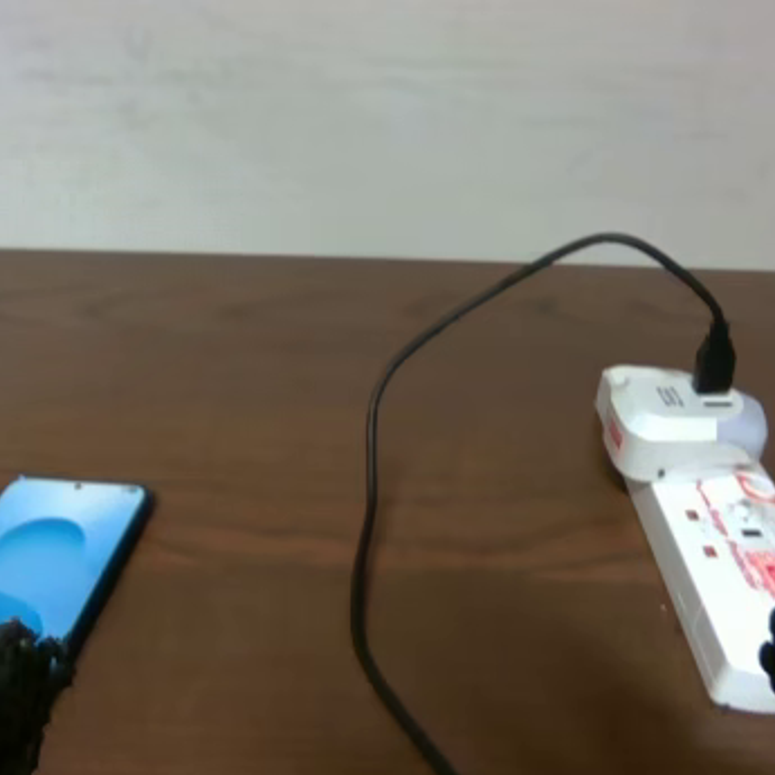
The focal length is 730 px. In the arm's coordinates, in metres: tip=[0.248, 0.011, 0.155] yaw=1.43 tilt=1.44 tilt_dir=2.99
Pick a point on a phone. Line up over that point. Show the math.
Phone: pixel (34, 564)
Going straight down, the gripper lands: below the picture
Offset right in the picture ≈ -0.147 m
Offset up in the picture ≈ 0.171 m
Picture right, in the arm's axes = (cos(yaw), sin(yaw)) = (cos(1.43), sin(1.43)) = (0.140, 0.990)
Picture up, in the arm's axes = (-sin(yaw), cos(yaw)) = (-0.990, 0.140)
Move = offset right · picture right + offset up · picture up = -0.147 · (0.140, 0.990) + 0.171 · (-0.990, 0.140) = (-0.190, -0.122) m
Goal = tip + move = (0.248, 0.011) + (-0.190, -0.122) = (0.058, -0.111) m
Length of the move = √((-0.190)² + (-0.122)²) = 0.226 m
Already lined up (within 0.02 m)? 0.226 ≥ 0.02, so no
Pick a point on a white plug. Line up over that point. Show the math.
White plug: pixel (684, 439)
Going straight down, the gripper lands: below the picture
Offset right in the picture ≈ 0.142 m
Offset up in the picture ≈ 0.211 m
Picture right, in the arm's axes = (cos(yaw), sin(yaw)) = (cos(1.43), sin(1.43)) = (0.140, 0.990)
Picture up, in the arm's axes = (-sin(yaw), cos(yaw)) = (-0.990, 0.140)
Move = offset right · picture right + offset up · picture up = 0.142 · (0.140, 0.990) + 0.211 · (-0.990, 0.140) = (-0.189, 0.170) m
Goal = tip + move = (0.248, 0.011) + (-0.189, 0.170) = (0.059, 0.181) m
Length of the move = √((-0.189)² + 0.170²) = 0.254 m
Already lined up (within 0.02 m)? 0.254 ≥ 0.02, so no
